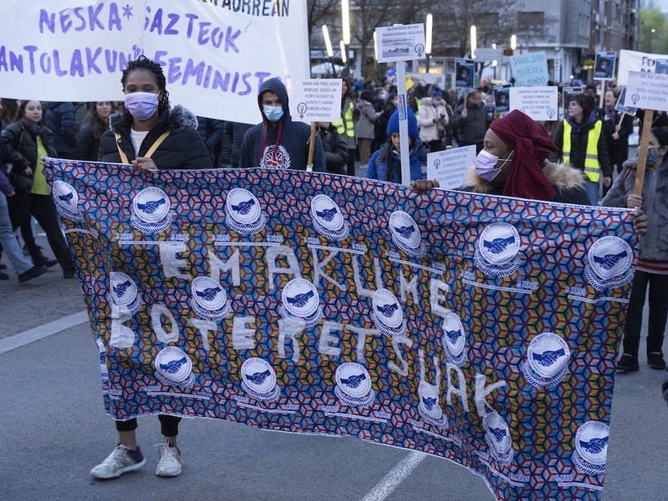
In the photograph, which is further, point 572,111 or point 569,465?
point 572,111

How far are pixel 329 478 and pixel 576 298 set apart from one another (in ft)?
6.22

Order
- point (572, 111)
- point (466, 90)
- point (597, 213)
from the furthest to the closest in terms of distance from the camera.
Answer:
point (466, 90)
point (572, 111)
point (597, 213)

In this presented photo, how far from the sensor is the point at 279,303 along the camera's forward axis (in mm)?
4511

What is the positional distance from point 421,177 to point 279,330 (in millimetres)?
3622

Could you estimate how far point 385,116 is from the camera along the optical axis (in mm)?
17956

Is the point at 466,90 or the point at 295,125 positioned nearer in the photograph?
the point at 295,125

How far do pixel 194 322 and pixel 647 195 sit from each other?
372 cm

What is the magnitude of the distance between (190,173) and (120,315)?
77 centimetres

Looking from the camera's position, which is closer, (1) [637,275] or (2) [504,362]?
(2) [504,362]

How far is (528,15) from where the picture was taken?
73237 mm

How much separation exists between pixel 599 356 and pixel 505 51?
38.6m

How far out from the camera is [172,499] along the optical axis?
4661 mm

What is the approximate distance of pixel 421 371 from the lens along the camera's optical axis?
4134mm

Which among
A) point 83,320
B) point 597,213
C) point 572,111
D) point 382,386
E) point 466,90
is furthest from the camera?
point 466,90

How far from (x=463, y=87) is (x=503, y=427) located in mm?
15245

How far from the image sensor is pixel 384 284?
13.9 ft

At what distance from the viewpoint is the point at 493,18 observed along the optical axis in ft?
204

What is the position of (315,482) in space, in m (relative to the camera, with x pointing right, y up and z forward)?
(-0.09, -1.18, 4.90)

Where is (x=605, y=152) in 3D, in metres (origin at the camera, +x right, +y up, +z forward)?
(3.15, 1.13, 11.23)

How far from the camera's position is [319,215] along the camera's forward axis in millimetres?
4375

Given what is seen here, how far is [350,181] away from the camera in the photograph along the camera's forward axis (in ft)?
13.9

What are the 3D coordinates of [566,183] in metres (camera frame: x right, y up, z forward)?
(1.00, 0.29, 4.16)
